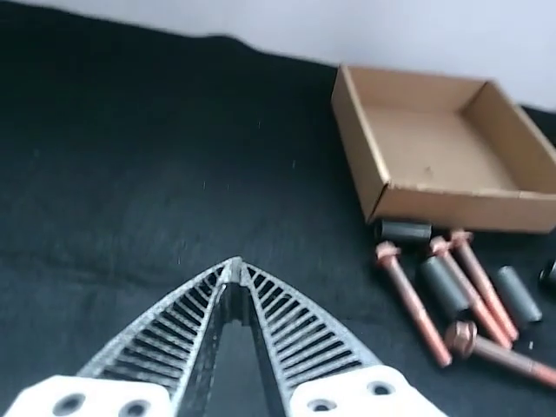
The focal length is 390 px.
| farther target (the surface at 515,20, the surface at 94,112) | surface at 515,20 |
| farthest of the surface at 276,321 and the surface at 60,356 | surface at 60,356 |
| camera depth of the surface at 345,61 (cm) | 42 |
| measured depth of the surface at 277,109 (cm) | 35 |
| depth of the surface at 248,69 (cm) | 38 |
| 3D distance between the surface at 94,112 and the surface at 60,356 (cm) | 19 |
